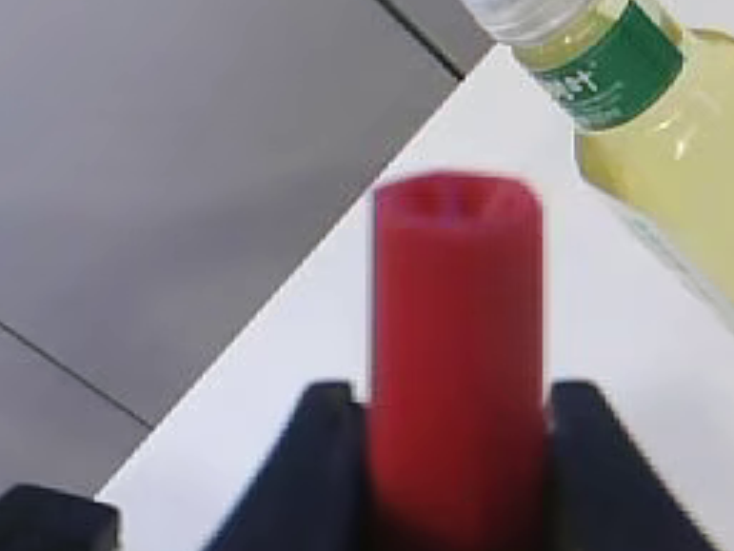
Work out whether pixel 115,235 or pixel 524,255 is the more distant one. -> Pixel 115,235.
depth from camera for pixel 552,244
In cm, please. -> Around 64.2 centimetres.
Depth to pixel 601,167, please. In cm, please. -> Around 40.5 centimetres.
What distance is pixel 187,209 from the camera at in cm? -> Around 117.8 centimetres.
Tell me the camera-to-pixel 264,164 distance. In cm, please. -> Around 118.0 centimetres.
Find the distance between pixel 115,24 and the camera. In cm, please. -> Around 108.9 centimetres.
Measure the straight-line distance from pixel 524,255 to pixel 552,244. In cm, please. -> Around 54.6 centimetres.
